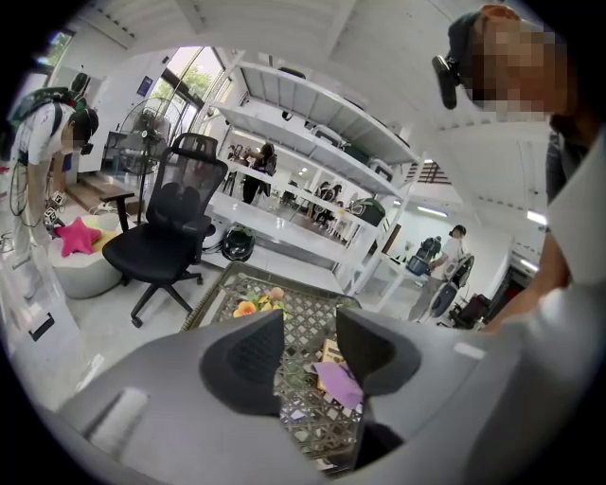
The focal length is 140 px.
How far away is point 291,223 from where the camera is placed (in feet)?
5.670

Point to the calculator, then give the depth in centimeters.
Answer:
[331, 350], 33.8 centimeters

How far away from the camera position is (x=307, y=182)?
612.6 centimetres

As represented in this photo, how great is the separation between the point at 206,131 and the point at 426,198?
329.46 inches

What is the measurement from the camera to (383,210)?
134.2cm

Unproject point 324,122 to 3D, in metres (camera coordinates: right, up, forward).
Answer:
(0.212, 1.318, 1.319)

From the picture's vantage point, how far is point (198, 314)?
29.0cm

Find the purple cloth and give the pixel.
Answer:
(339, 383)

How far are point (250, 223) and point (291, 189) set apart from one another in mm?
429

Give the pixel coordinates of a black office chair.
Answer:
(169, 227)

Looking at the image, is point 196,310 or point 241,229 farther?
point 241,229

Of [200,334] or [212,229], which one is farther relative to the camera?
[212,229]

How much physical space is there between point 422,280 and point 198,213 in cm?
252.1

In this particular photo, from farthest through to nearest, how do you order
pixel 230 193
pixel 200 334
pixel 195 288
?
pixel 230 193
pixel 195 288
pixel 200 334

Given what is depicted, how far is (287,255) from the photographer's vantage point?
1922mm

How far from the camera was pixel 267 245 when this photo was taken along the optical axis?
1.821 meters

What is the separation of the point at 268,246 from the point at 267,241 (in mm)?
77

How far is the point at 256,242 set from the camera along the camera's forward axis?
177.1 centimetres

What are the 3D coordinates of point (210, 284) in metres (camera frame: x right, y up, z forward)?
(-0.836, -0.392, 1.097)

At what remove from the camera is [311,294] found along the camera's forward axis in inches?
23.56
